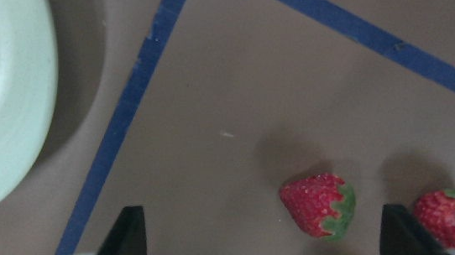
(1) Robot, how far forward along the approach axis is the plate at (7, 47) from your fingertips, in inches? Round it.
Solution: 1 inch.
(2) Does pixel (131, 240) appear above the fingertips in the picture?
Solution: No.
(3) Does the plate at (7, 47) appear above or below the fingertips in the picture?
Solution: Above.
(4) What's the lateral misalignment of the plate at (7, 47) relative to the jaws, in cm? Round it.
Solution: Left by 11 centimeters.
